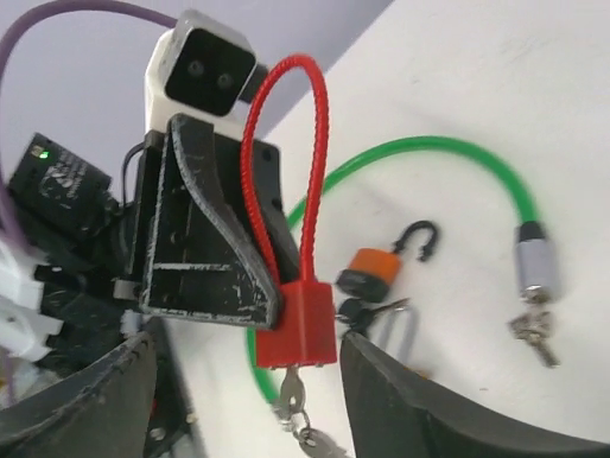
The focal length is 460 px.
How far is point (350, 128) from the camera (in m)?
0.546
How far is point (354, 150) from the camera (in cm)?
52.0
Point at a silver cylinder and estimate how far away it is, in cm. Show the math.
Position in the image: (534, 254)
Endpoints: (533, 240), (540, 302)
Size in pixels = sqrt((540 - 533)^2 + (302 - 240)^2) = 62 px
True size: about 4.2 cm
Depth = focal length * true size / size in pixels = 460 * 4.2 / 62 = 31.2 cm
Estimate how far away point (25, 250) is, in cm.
32.3
